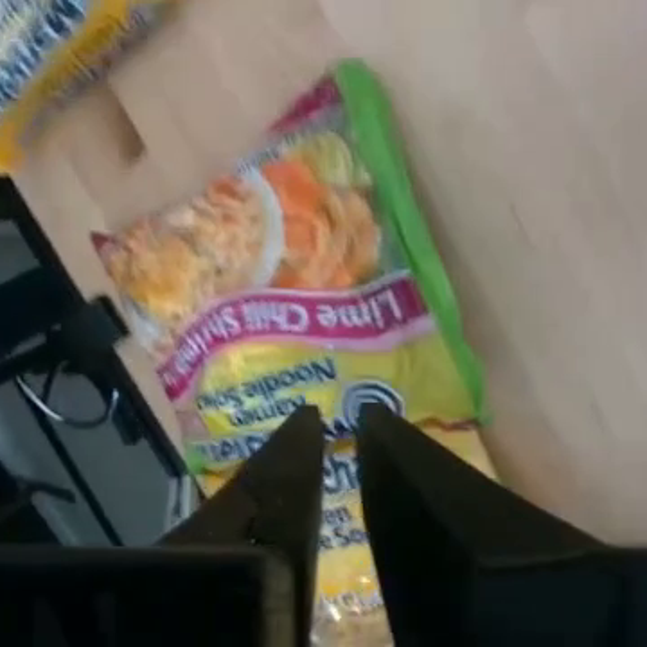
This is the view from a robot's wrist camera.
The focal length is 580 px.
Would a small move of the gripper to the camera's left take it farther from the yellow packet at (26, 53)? No
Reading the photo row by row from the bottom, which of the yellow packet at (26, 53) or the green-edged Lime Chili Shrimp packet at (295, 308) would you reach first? The green-edged Lime Chili Shrimp packet
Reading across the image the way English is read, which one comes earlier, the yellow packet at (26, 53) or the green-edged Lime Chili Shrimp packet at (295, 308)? The yellow packet
